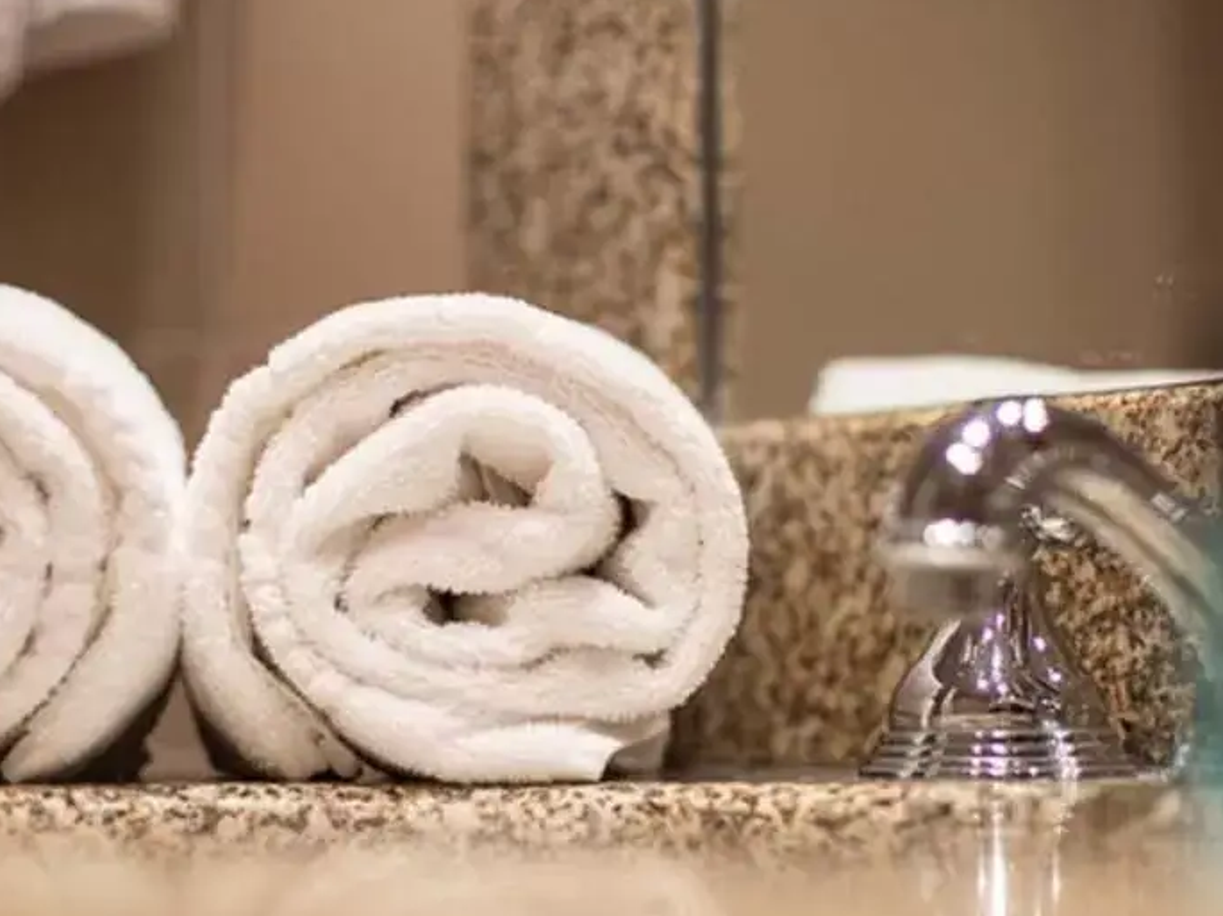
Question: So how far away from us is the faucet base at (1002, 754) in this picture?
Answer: Approximately 30.0 inches

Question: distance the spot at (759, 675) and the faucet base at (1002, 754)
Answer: Approximately 4.6 inches

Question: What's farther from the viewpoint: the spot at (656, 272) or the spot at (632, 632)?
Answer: The spot at (656, 272)

